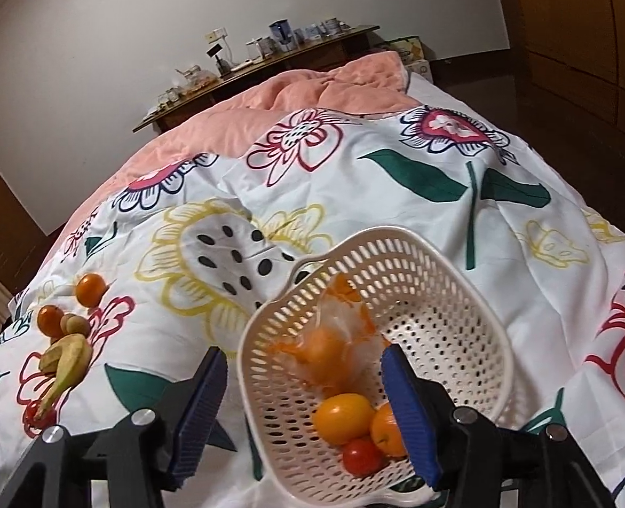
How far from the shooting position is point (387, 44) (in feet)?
7.587

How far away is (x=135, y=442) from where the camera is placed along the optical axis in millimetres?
60

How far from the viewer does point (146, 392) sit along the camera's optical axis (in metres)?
0.183

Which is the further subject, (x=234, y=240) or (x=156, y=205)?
(x=156, y=205)

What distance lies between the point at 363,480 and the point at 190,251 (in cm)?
25.9

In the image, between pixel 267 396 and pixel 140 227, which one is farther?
pixel 140 227

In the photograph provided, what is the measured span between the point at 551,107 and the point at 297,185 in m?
2.090

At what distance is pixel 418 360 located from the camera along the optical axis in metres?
0.234

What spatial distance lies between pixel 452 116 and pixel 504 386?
20.69 inches

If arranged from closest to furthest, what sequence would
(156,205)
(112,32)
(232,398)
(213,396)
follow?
1. (213,396)
2. (232,398)
3. (156,205)
4. (112,32)

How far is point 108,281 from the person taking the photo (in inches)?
13.30

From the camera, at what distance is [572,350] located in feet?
0.565

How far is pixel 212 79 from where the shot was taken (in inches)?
92.85

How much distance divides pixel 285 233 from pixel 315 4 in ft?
8.722

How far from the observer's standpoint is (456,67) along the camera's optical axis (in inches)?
97.73

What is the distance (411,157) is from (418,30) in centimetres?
276.7

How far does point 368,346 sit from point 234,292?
140mm

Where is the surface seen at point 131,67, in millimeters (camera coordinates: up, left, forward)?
(1674, 1582, 2237)

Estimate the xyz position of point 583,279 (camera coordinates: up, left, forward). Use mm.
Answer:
(-19, -241, 217)

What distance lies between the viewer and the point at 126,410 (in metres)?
0.167

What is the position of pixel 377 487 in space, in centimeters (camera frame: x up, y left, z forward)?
(-13.4, -3.8, 15.2)

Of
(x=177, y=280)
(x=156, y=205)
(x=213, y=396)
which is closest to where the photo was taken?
(x=213, y=396)

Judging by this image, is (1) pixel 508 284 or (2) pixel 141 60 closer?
(1) pixel 508 284
